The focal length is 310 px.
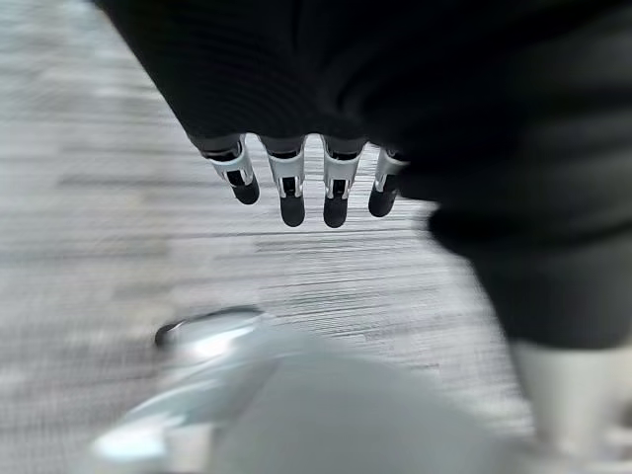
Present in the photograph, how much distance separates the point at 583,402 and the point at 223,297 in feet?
1.62

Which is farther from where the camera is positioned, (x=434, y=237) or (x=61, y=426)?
(x=61, y=426)

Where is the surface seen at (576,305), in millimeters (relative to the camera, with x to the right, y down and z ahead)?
(50, 10, 61)

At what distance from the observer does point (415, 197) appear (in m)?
0.07

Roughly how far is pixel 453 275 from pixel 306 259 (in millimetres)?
319

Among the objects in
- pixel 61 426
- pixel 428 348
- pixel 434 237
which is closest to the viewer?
pixel 434 237

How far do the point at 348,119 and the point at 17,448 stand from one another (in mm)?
608

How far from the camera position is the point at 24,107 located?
53.5cm

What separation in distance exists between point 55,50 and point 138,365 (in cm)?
60.5

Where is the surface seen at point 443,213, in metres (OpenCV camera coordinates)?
(0.029, -0.010, 0.073)

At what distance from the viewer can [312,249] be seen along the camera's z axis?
56.5 cm

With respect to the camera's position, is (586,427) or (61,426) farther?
(61,426)

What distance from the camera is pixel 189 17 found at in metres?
0.06

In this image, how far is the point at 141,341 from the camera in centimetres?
48.8

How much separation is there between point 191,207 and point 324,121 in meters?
0.53

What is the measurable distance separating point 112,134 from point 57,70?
0.562 ft

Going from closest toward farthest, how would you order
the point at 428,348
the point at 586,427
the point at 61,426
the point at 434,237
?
1. the point at 434,237
2. the point at 586,427
3. the point at 61,426
4. the point at 428,348

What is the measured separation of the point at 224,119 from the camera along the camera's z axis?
0.08 m

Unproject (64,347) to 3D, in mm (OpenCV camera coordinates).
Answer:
(-377, 135, 454)

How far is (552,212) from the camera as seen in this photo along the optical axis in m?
0.06

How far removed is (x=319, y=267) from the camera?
0.56m

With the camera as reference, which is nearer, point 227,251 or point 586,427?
point 586,427

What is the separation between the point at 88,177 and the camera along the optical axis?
522mm
